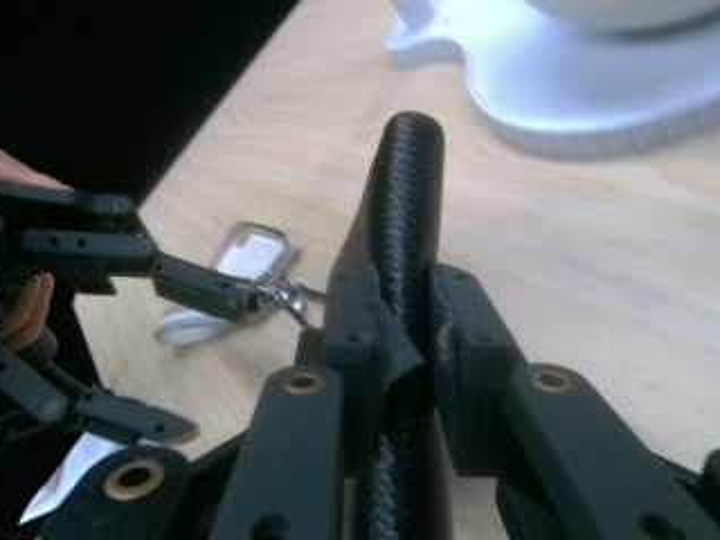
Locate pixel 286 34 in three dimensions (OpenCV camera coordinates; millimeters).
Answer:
(-72, -232, 480)

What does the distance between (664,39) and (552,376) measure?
0.590 ft

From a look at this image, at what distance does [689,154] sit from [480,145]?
8.8 cm

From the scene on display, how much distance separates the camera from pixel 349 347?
0.075 metres

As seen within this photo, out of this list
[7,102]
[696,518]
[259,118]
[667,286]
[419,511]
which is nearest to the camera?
[696,518]

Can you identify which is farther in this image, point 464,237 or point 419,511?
point 464,237

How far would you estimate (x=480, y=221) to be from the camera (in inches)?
8.31

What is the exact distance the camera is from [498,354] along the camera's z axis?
7.5 centimetres

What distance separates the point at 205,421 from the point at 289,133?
0.214 m

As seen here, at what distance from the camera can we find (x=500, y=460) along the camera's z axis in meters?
0.074

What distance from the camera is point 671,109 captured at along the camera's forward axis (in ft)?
0.566

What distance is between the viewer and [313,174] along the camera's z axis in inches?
12.30

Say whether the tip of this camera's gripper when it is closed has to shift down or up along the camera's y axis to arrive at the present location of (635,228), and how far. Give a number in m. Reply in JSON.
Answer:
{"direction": "up", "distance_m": 0.021}

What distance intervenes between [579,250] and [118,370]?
30.1cm

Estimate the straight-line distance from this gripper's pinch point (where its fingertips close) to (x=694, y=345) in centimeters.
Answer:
9.4

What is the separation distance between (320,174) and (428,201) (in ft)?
0.600

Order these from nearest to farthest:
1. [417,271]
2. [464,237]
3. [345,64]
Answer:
[417,271] → [464,237] → [345,64]

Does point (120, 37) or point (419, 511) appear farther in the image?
point (120, 37)

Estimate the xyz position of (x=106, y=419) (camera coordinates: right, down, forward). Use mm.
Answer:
(-85, 50, 162)

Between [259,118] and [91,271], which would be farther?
[259,118]

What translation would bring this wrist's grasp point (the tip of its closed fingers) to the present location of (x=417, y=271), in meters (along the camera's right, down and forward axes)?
(0.006, -0.006, 0.002)

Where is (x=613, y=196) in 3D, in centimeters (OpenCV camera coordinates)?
(9.3, -2.7, 18.0)

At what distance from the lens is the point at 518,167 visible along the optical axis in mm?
213

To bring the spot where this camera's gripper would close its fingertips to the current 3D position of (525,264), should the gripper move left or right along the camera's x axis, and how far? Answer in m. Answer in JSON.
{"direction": "right", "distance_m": 0.056}

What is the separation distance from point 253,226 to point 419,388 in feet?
0.749

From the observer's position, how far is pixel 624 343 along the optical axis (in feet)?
0.498

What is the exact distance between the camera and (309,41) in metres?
0.436
